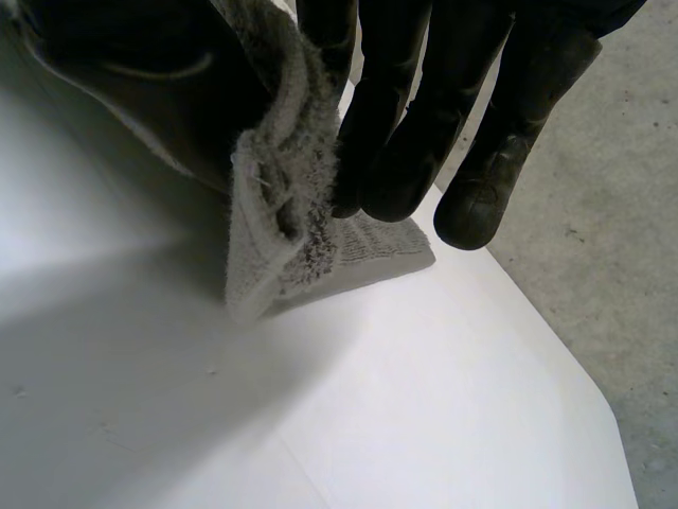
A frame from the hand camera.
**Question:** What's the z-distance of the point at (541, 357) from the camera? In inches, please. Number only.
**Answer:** 19.0

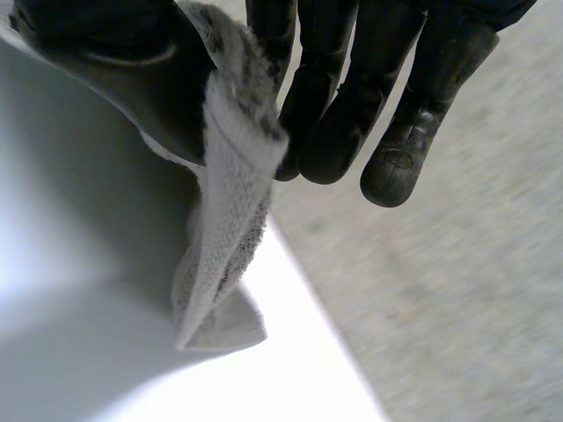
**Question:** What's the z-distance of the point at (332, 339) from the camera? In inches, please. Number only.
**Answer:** 23.4

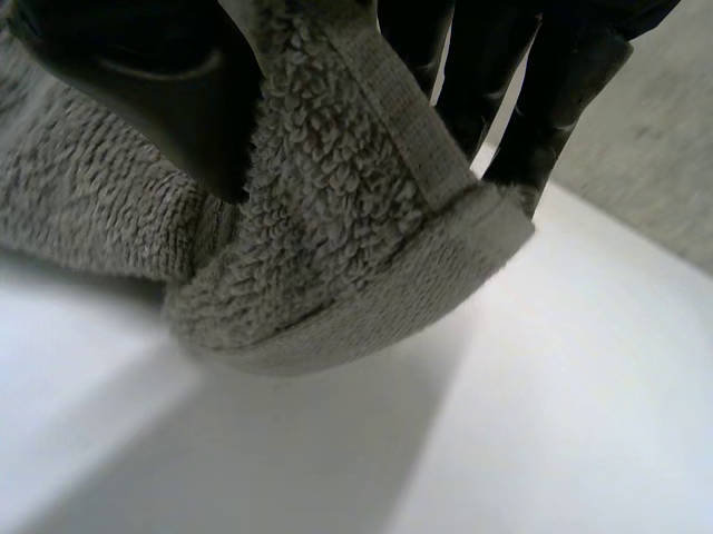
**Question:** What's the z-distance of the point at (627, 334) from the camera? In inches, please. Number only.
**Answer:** 10.9

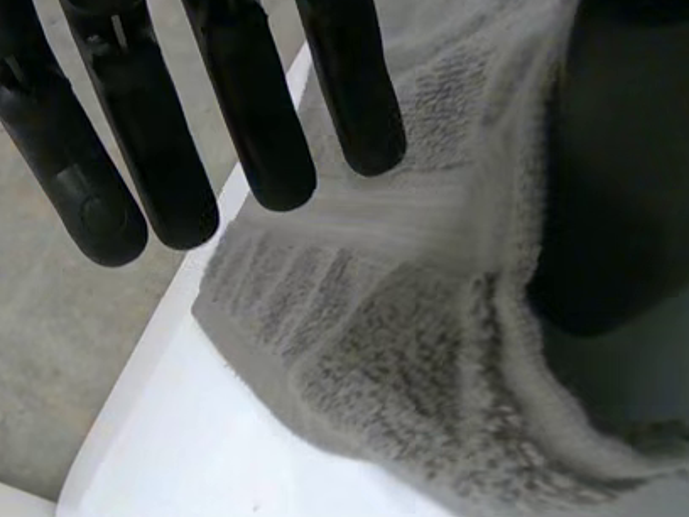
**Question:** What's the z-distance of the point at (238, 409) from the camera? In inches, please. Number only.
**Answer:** 11.7

